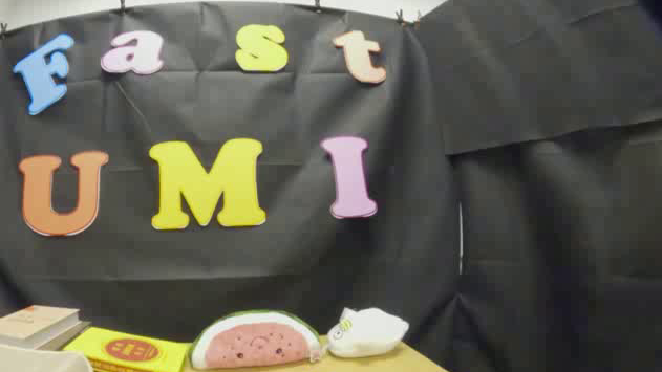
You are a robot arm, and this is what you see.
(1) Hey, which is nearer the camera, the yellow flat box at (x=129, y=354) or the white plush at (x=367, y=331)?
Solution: The nearer one is the yellow flat box.
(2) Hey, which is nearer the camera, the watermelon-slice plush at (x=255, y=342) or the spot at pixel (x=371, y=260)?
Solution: The nearer one is the watermelon-slice plush at (x=255, y=342).
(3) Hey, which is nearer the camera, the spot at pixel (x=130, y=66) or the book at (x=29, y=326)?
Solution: The nearer one is the book at (x=29, y=326).
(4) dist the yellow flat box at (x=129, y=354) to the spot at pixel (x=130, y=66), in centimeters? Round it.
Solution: roughly 104 centimeters
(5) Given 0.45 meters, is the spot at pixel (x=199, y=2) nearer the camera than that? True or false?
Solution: False.
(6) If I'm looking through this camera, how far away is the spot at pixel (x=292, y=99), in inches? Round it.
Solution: Estimated at 44 inches.
